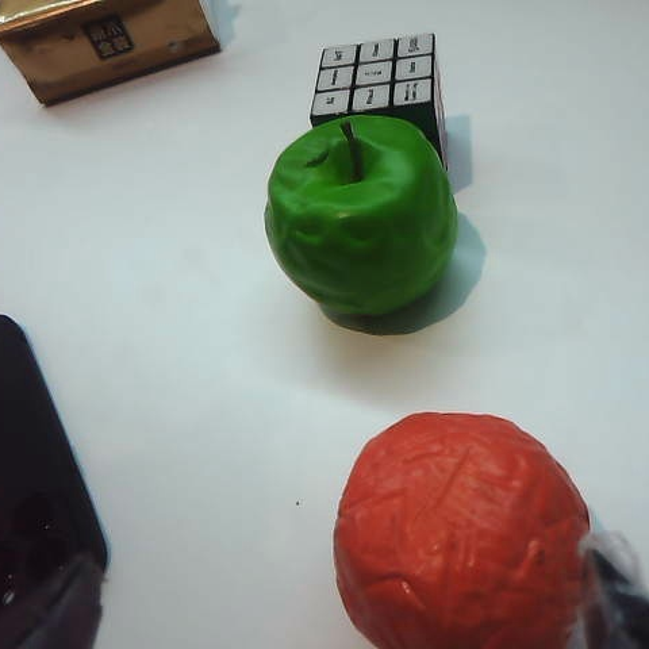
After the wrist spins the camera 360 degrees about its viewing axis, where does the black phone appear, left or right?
left
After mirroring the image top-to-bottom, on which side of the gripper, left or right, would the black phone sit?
left
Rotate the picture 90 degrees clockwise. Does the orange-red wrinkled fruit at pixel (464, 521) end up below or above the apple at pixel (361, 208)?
below
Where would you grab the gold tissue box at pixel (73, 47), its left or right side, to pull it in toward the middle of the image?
right
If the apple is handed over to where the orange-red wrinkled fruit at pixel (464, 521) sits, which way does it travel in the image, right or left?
right
